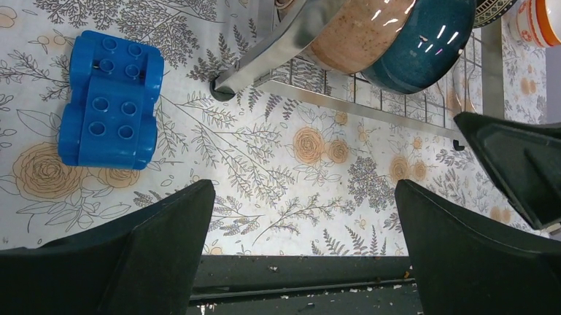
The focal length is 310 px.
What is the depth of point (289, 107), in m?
0.33
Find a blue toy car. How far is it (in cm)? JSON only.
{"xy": [108, 127], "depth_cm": 20.2}
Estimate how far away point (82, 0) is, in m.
0.23
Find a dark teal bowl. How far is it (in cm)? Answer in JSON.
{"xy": [424, 52], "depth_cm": 25.0}
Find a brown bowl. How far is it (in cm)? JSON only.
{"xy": [360, 33], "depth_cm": 21.0}
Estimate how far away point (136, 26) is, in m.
0.25
